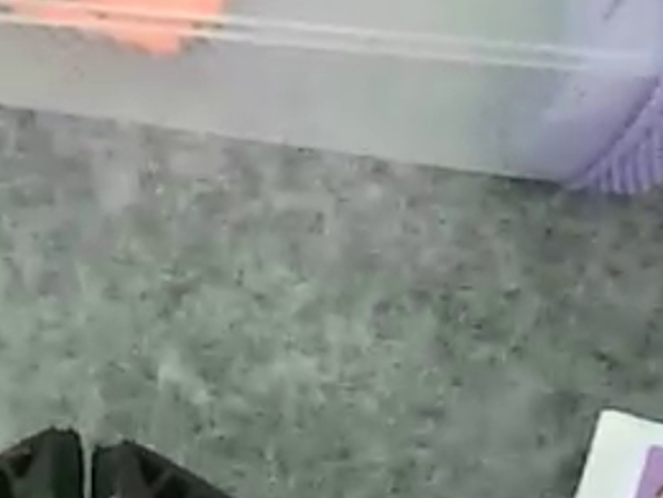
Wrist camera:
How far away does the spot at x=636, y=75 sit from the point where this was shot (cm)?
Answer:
Roughly 12.8cm from the viewpoint.
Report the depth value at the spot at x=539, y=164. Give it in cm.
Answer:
The camera is 14.7cm from the spot at x=539, y=164.
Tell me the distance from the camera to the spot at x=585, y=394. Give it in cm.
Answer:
It's about 14.6cm away.
